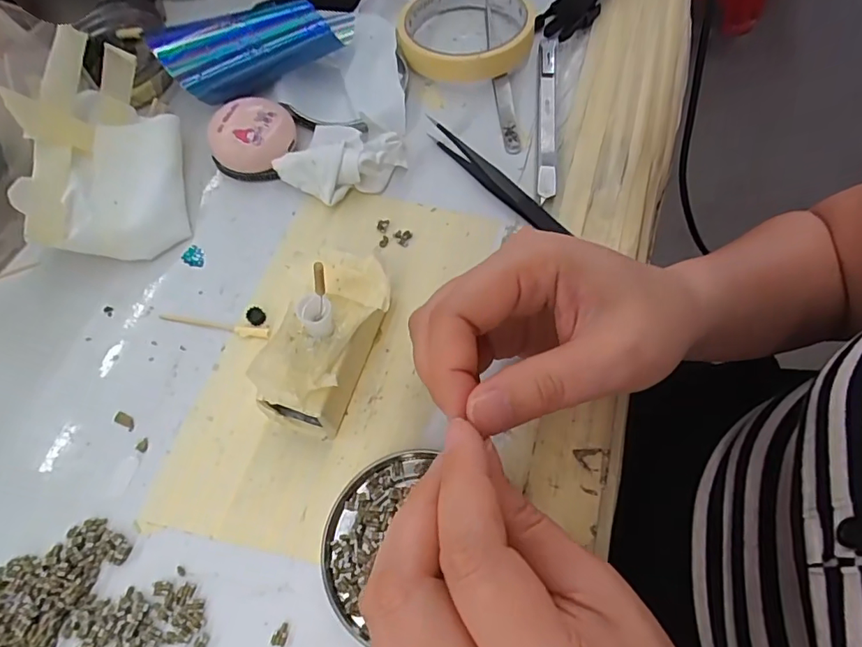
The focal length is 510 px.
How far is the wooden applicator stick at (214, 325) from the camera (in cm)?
26.4
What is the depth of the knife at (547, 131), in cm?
31.5
